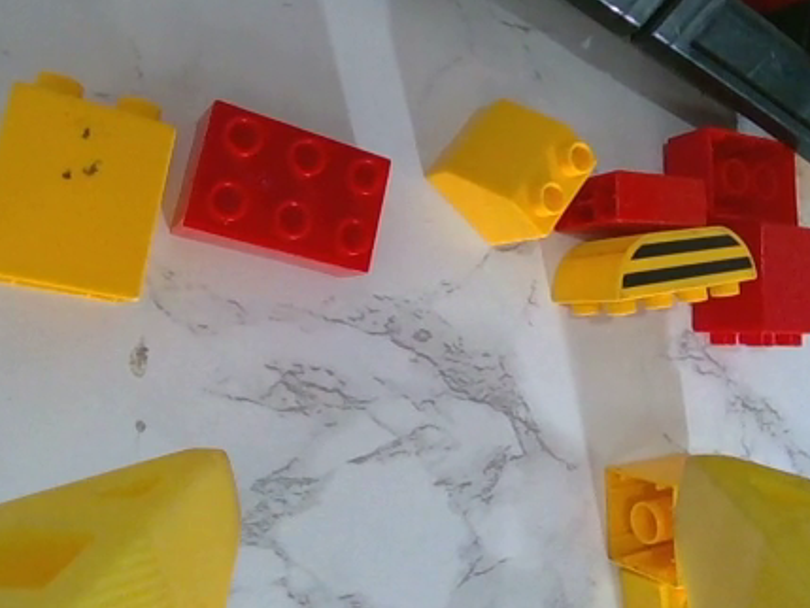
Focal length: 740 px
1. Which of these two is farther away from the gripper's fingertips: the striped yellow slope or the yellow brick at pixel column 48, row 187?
the striped yellow slope
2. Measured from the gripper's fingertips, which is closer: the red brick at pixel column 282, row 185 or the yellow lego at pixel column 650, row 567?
the red brick
